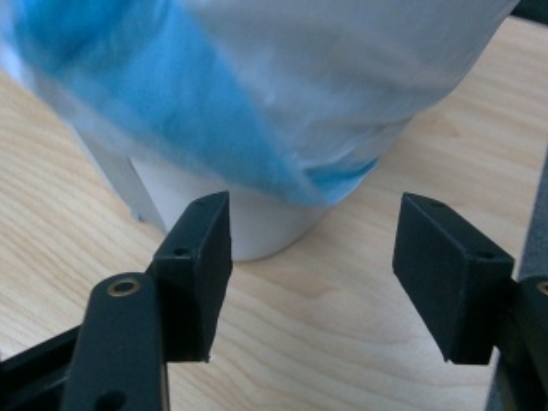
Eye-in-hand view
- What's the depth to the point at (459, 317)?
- approximately 0.07 meters
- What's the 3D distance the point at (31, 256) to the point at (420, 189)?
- approximately 0.25 meters
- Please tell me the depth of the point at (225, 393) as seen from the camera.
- approximately 0.19 meters
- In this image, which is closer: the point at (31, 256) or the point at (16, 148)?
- the point at (31, 256)
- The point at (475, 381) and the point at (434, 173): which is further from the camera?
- the point at (434, 173)
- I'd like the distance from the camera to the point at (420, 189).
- approximately 0.25 meters
